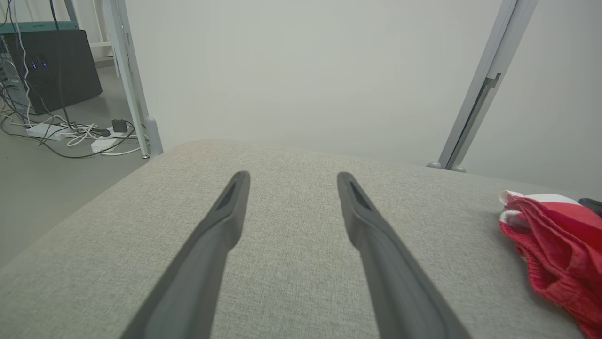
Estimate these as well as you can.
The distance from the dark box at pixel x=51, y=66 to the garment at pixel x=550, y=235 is 2020 millimetres.
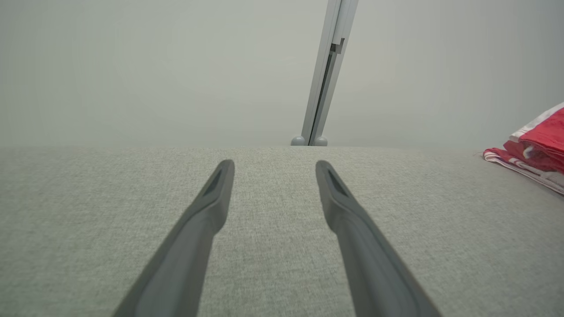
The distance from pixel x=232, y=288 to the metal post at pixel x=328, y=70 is 543 millimetres.
